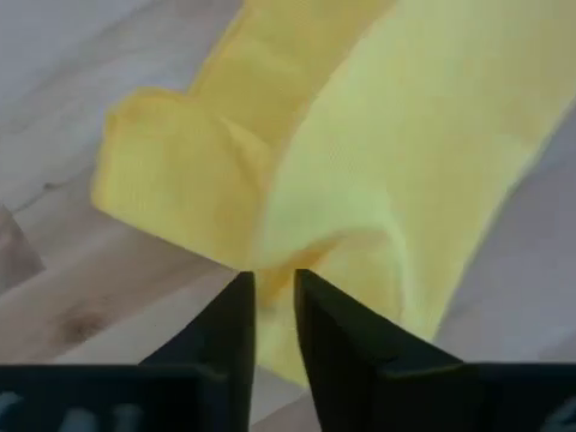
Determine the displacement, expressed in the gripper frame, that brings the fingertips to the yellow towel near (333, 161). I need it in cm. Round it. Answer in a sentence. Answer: Getting the fingertips onto the yellow towel requires moving 4 cm right, 2 cm up and 9 cm forward.
